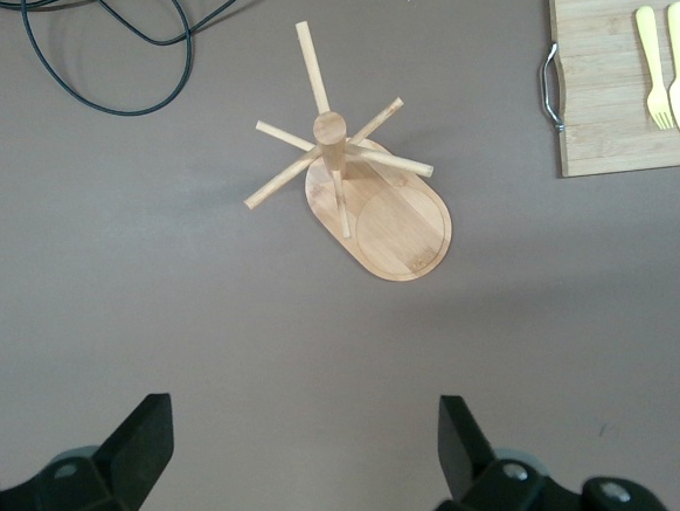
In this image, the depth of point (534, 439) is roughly 64.2 centimetres.
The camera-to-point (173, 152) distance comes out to 61.4 centimetres.
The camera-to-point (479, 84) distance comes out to 60.7 centimetres.
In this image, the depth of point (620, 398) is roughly 63.8 centimetres.
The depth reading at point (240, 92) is 60.9 centimetres.
